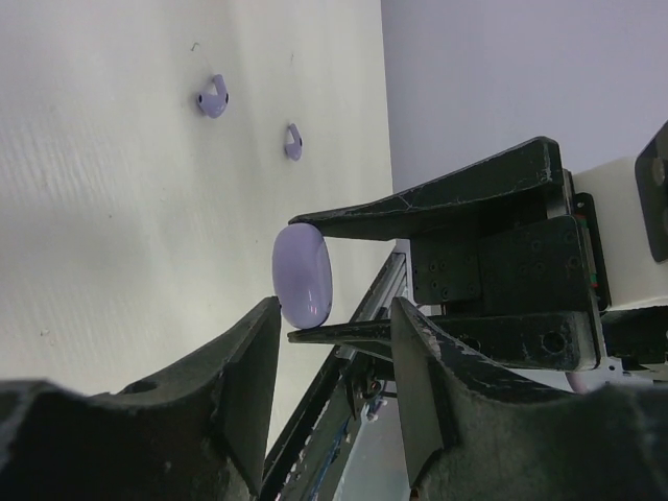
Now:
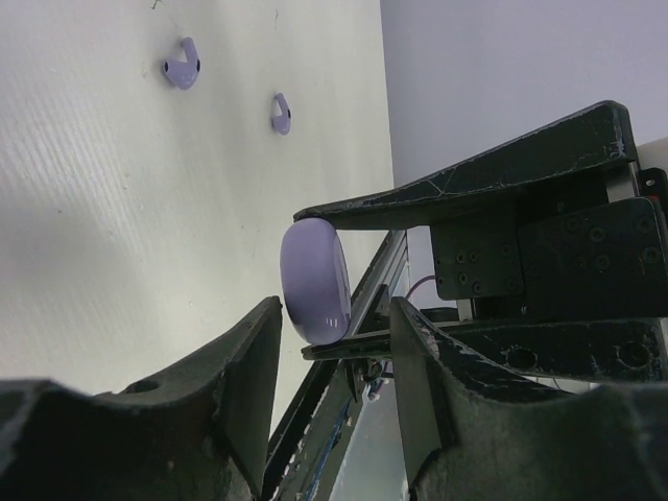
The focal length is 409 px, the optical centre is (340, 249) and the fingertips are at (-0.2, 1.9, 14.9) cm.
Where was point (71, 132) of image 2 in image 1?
[123, 150]
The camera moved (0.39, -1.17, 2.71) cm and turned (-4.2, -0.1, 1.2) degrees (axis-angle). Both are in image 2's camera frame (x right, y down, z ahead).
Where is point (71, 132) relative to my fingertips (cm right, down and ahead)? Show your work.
Match in image 1: (123, 150)
Lens distortion: small
Without the rotation = (123, 150) rotated by (4.2, 0.1, -1.2) degrees = (117, 122)
Disparity in x = 117 - 71 = 46 px
Pixels from centre = 117 - 340 = -223 px
Depth = (focal length * move right - pixels from centre * move ahead) / disparity = (409 * 0.39 - (-223) * 2.71) / 46 = (159.51 - (-604.33)) / 46 = 763.84 / 46 = 16.6 cm
Right of the camera ≈ -11.1 cm
Down from the camera ≈ -4.9 cm
From the fingertips = (right, down, depth) - fingertips = (-11.1, -4.9, 16.6) - (-0.2, 1.9, 14.9) = (-10.9, -6.8, 1.7) cm
Between the fingers? no
